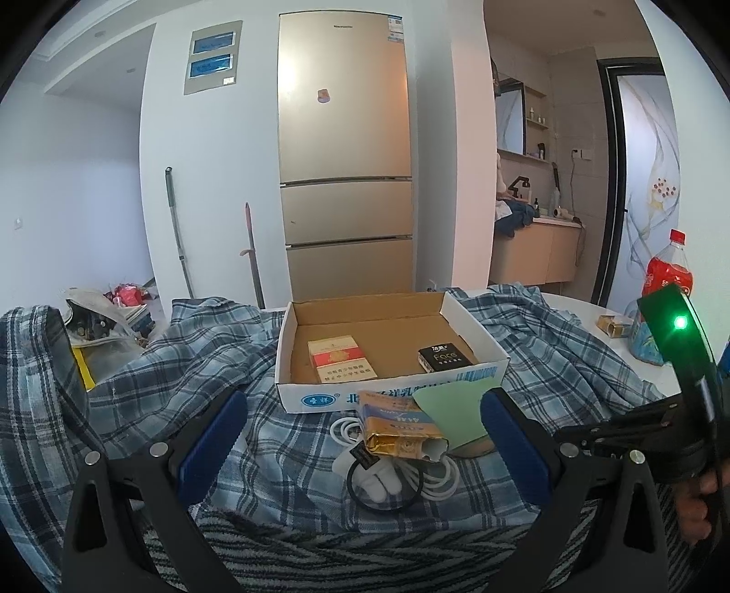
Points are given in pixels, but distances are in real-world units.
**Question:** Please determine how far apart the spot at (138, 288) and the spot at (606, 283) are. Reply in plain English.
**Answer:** As the crow flies, the spot at (138, 288) to the spot at (606, 283) is 4.23 m.

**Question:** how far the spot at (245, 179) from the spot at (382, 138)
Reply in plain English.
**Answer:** The direct distance between the spot at (245, 179) and the spot at (382, 138) works out to 0.82 m.

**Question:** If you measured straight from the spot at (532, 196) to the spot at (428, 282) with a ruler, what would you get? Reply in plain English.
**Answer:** The segment joining the spot at (532, 196) and the spot at (428, 282) has a length of 1.10 m.

